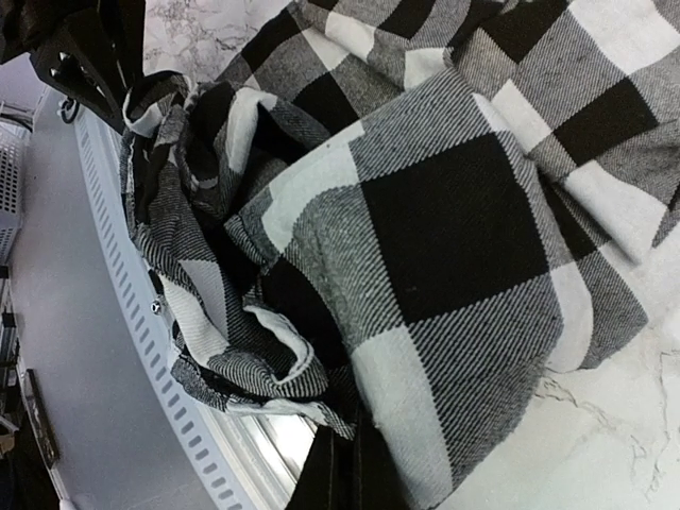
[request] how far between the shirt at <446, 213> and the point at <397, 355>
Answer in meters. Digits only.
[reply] 0.036
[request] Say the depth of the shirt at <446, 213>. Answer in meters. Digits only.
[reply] 0.086
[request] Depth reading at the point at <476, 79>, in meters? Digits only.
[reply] 0.122
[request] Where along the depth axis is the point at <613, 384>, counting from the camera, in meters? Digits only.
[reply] 0.104
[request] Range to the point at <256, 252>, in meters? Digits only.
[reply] 0.132
